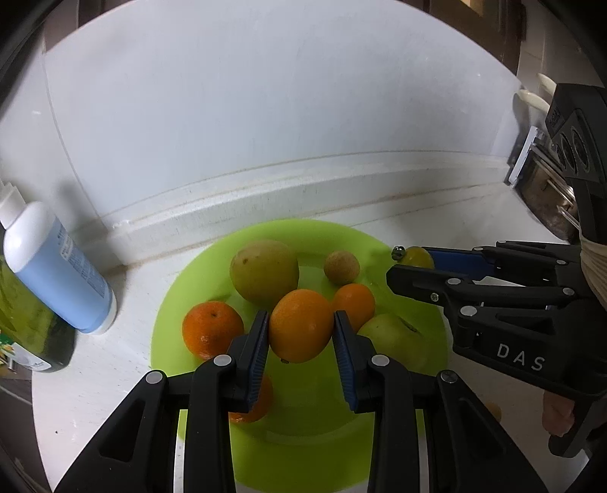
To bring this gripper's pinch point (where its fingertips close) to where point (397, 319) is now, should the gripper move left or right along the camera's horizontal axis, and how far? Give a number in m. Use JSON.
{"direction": "right", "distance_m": 0.058}

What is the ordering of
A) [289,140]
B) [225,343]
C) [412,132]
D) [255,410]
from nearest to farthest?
[255,410] → [225,343] → [289,140] → [412,132]

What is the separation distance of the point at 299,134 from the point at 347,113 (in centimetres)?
5.4

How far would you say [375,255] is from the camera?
19.9cm

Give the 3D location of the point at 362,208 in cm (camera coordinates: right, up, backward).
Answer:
(7.5, 5.9, -26.9)

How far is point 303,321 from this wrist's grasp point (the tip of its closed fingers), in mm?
30

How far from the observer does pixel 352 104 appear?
0.18 m

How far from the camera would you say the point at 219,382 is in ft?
0.22

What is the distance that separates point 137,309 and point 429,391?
9.09 inches

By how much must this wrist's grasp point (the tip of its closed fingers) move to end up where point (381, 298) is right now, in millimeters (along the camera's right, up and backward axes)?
(65, 2, -49)

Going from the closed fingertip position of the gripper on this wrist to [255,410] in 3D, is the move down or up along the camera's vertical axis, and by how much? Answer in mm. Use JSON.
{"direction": "down", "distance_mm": 52}

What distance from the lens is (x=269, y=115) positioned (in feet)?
0.56

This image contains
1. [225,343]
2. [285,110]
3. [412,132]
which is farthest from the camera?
[412,132]

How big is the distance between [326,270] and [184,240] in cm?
14.6

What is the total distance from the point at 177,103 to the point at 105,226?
143 mm

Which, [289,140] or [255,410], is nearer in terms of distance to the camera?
[255,410]

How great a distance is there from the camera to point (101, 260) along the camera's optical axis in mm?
186

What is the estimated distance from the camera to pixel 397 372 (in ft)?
0.23

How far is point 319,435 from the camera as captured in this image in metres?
0.12

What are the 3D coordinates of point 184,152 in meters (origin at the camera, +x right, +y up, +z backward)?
(-0.100, 0.090, -0.167)

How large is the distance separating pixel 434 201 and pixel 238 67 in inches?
11.60

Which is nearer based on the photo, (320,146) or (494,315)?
(494,315)

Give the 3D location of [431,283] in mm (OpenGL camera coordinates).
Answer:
(68, -13, -107)

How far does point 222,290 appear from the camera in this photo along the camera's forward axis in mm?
183

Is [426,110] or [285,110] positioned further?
[426,110]

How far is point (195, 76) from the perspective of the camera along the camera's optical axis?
0.401ft

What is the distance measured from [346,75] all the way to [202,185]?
0.553 feet
